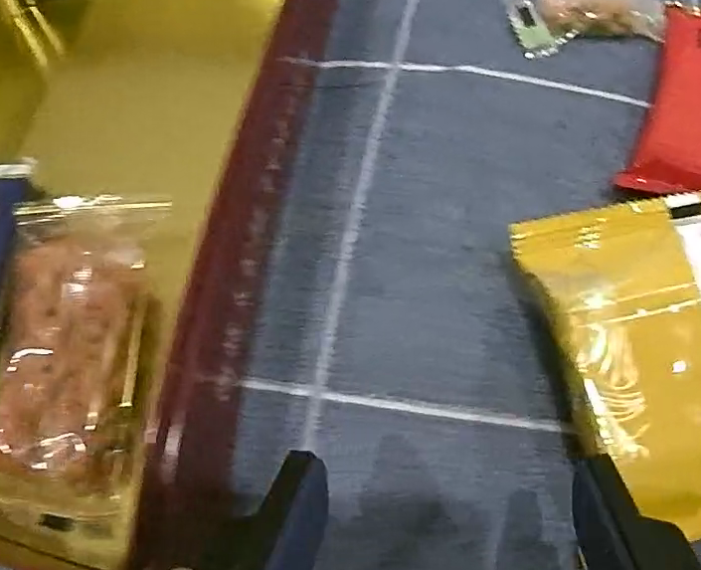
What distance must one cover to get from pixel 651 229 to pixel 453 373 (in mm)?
72

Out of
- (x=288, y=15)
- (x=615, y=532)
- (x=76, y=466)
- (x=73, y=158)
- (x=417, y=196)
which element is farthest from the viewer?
(x=73, y=158)

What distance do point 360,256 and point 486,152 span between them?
5.7 centimetres

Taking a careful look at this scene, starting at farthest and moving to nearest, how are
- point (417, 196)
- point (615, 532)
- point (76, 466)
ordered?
point (417, 196) > point (76, 466) > point (615, 532)

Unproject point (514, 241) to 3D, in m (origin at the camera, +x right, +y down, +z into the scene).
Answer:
(0.047, -0.013, 0.170)

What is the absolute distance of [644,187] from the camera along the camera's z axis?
0.588ft

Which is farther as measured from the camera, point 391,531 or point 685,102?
point 685,102

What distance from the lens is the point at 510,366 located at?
0.170 m

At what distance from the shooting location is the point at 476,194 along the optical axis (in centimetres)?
19.4

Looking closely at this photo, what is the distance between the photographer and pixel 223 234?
0.485 feet

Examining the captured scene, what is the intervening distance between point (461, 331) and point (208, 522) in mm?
90

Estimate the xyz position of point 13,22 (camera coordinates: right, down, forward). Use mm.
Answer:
(-175, -131, 255)

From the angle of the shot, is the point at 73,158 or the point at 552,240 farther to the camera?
the point at 73,158

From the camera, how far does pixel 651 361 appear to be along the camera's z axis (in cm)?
14.7

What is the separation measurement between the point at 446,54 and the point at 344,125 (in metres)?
0.051

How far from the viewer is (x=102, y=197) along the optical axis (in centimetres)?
20.7

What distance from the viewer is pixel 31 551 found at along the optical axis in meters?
0.161

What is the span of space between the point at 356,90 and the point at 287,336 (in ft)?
0.314

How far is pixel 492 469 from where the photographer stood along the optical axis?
159 millimetres

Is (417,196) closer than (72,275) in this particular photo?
No

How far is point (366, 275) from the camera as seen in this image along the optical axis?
187mm

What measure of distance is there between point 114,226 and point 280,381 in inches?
3.01

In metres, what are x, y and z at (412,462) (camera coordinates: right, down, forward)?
(0.016, 0.049, 0.163)
